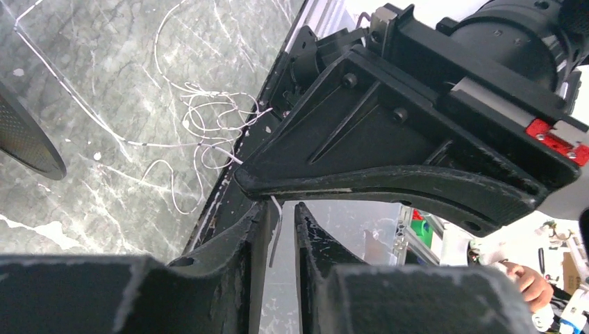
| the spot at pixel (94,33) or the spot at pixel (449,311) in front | The spot at pixel (449,311) |
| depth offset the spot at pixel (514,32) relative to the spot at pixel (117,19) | -19.9 cm |
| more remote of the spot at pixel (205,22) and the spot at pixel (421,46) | The spot at pixel (205,22) |
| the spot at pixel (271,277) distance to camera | 45.5 cm |
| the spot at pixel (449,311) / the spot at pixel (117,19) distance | 40.8 cm |
